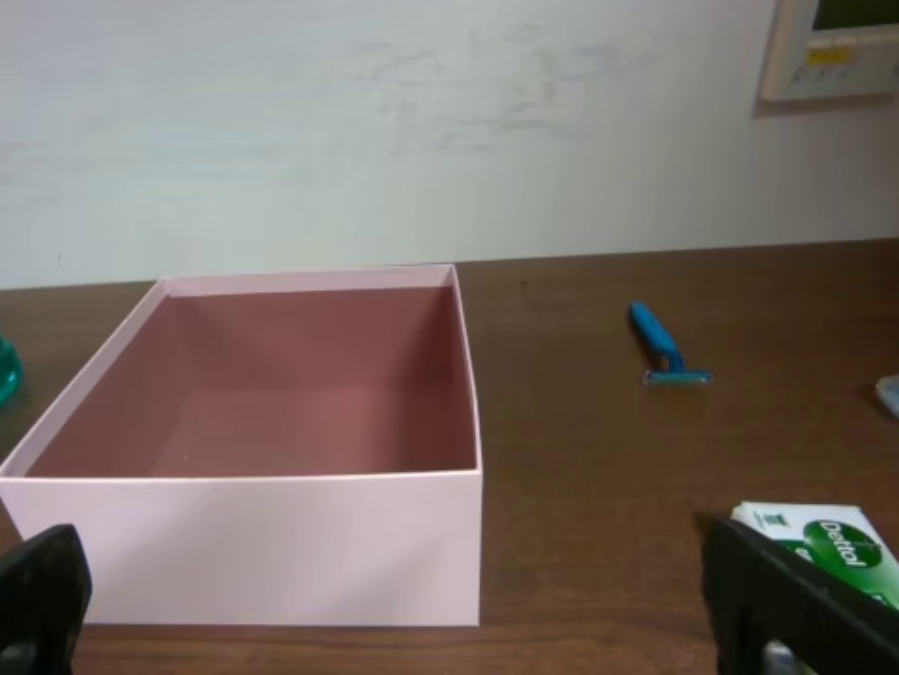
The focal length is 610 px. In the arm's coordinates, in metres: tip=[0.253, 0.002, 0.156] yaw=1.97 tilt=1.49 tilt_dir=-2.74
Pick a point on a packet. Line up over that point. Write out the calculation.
Packet: at (838, 555)
Where the gripper would land: below the picture
Gap right in the picture ~ 0.184 m
Gap up in the picture ~ 0.110 m
Picture right, in the arm's axes = (cos(yaw), sin(yaw)) = (cos(1.97), sin(1.97)) = (-0.389, 0.921)
Picture up, in the arm's axes = (-sin(yaw), cos(yaw)) = (-0.921, -0.389)
Move = gap right * picture right + gap up * picture up = 0.184 * (-0.389, 0.921) + 0.110 * (-0.921, -0.389) = (-0.173, 0.127) m
Goal = tip + move = (0.253, 0.002) + (-0.173, 0.127) = (0.080, 0.129) m
Distance to move = sqrt((-0.173)**2 + 0.127**2) = 0.215 m
Lined up to begin with (within 0.02 m)? 0.215 >= 0.02, so no
